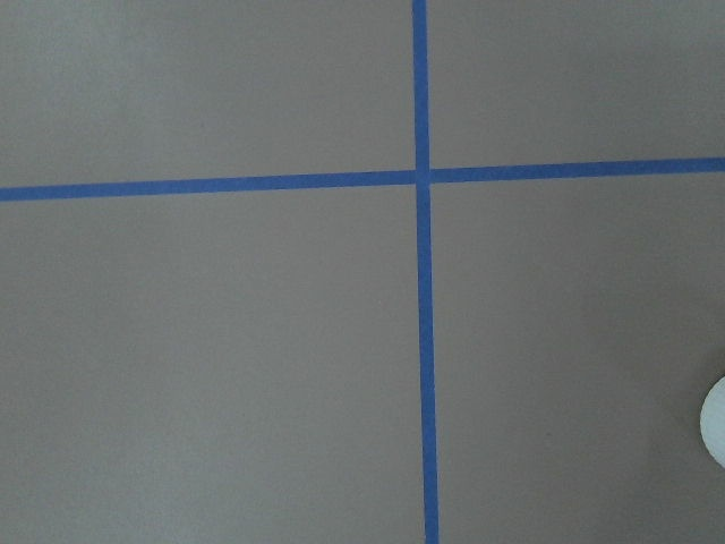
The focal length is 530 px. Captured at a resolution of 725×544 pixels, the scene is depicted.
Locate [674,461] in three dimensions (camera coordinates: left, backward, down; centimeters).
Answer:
(-21.5, -36.3, 12.9)

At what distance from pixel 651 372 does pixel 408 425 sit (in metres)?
0.172

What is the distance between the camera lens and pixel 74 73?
1.278 ft

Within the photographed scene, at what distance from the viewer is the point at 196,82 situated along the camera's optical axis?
38.3 cm

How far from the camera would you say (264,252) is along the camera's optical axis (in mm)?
381

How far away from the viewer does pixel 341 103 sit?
1.235 feet

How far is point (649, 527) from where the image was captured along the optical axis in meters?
0.365

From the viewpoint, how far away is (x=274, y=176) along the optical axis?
38.0 centimetres

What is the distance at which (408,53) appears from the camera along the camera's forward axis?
373mm

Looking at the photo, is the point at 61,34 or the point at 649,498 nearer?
the point at 649,498

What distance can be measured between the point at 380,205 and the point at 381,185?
0.015m

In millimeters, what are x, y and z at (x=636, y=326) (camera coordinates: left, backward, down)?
(-189, -364, 36)

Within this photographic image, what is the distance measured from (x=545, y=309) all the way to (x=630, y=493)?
0.461 feet

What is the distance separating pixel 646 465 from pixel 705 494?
0.045 m

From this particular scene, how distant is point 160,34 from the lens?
385 mm

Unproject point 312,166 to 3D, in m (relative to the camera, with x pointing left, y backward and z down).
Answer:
(0.037, -0.378, -0.078)

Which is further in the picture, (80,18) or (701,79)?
(80,18)

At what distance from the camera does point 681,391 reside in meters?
0.362

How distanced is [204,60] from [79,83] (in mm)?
96

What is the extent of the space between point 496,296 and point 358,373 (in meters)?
0.112
